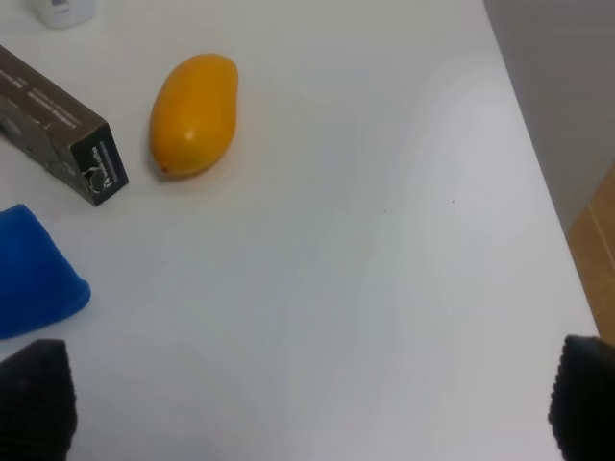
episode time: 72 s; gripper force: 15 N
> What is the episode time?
72 s
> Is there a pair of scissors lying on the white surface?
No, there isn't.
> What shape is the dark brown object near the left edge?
It is a long rectangular box shape.
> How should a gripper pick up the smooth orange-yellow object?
Close the jaws gently across its narrower sides so it doesn't roll or slip.
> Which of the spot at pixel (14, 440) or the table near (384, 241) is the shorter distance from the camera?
the spot at pixel (14, 440)
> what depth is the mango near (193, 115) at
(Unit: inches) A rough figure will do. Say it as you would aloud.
seventeen inches
